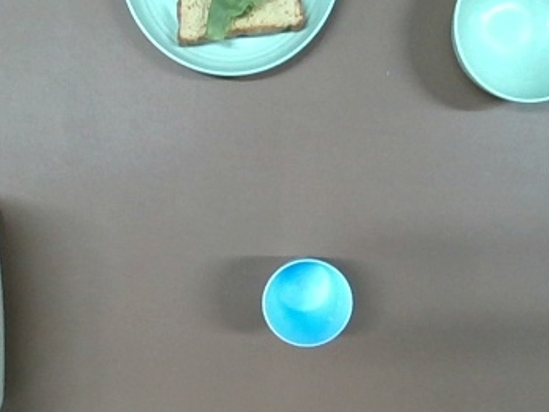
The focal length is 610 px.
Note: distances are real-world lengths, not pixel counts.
How far are the spot at (177, 327) and the spot at (546, 168) from each other? Round it. Answer in a sentence.

The 3D distance between the spot at (177, 327) and the spot at (546, 168) comes to 0.39 meters.

Judging from the image, how far is the spot at (317, 90) from the spot at (373, 130)? Round it. Answer in a sentence.

The distance of the spot at (317, 90) from the spot at (373, 130) is about 0.06 meters.

Work out how far the spot at (450, 295) is from the camera's viewpoint. Round it. Answer in a sentence.

The estimated depth of the spot at (450, 295) from the camera is 0.61 meters.

Depth to the spot at (54, 32), please. Round it. Answer in a sentence.

The spot at (54, 32) has a depth from the camera of 0.58 meters.

Say how far the spot at (166, 247) is from the spot at (54, 32). Round it. Answer in a sentence.

Measured point to point, the spot at (166, 247) and the spot at (54, 32) are 0.23 meters apart.

the depth at the spot at (177, 327)? Round it. Answer in a sentence.

The spot at (177, 327) has a depth from the camera of 0.61 meters.

From the camera, how far is the spot at (546, 168)? Round it. Answer in a sentence.

Seen from the camera, the spot at (546, 168) lies at a depth of 0.61 meters.

